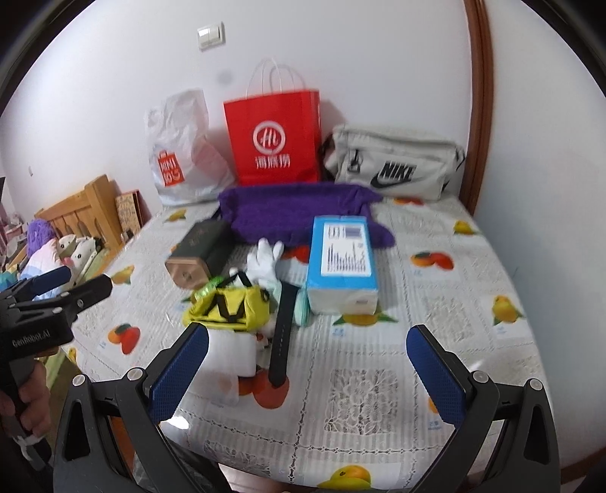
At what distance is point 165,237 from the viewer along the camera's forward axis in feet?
1.633

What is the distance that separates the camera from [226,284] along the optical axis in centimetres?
30.3

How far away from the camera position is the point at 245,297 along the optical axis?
270mm

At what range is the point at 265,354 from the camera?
271 millimetres

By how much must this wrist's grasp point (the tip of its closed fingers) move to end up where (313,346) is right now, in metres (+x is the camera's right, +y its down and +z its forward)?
(0.006, 0.073, 0.148)

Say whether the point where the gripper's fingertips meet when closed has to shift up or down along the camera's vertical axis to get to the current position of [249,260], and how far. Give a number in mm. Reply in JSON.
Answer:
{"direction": "up", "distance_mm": 32}

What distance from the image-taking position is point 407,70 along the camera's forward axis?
0.458m

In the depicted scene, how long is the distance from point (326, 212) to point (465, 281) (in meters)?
0.326

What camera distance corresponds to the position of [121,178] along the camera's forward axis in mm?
754

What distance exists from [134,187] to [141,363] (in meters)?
0.878

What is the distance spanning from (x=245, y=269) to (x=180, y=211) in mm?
367

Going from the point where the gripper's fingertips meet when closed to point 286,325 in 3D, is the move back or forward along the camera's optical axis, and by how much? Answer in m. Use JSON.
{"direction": "forward", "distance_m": 0.154}

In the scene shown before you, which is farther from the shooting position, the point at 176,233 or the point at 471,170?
the point at 471,170

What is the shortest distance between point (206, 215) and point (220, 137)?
0.295 meters

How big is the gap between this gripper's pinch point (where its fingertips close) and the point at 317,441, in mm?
162

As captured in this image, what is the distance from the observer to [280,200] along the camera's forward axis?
0.572 meters

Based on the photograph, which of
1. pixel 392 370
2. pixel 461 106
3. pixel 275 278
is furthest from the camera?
pixel 461 106

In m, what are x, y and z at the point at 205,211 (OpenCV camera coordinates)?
(-0.276, -0.127, 0.580)

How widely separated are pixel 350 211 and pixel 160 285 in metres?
0.419

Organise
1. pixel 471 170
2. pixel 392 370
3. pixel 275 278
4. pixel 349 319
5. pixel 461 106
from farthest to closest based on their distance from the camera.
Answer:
1. pixel 471 170
2. pixel 461 106
3. pixel 275 278
4. pixel 349 319
5. pixel 392 370

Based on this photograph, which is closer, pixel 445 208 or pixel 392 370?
pixel 392 370

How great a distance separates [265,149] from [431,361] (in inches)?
23.47

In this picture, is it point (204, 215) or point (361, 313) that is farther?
point (204, 215)

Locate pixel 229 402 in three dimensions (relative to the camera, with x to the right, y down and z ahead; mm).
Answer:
(-90, 165, 219)

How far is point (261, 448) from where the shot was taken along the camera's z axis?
7.06 inches

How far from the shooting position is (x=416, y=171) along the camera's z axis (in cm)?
50.9

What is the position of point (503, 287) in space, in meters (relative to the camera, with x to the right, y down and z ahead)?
(0.353, 0.053, 0.310)
